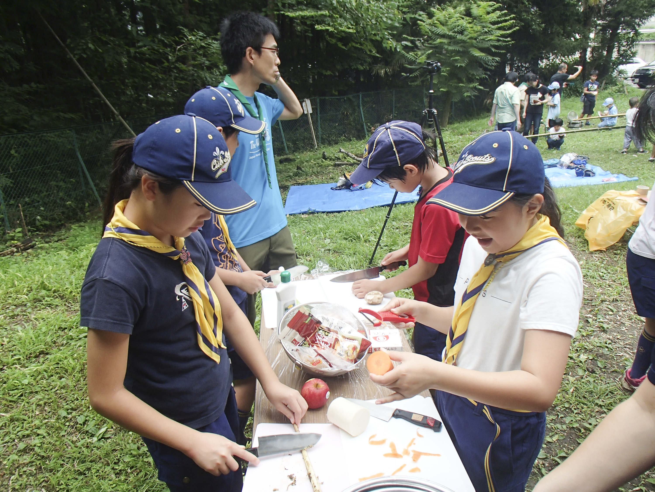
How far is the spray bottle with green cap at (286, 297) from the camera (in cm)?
207.2
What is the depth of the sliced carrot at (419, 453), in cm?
130.1
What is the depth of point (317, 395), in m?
1.484
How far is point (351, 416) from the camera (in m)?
1.364
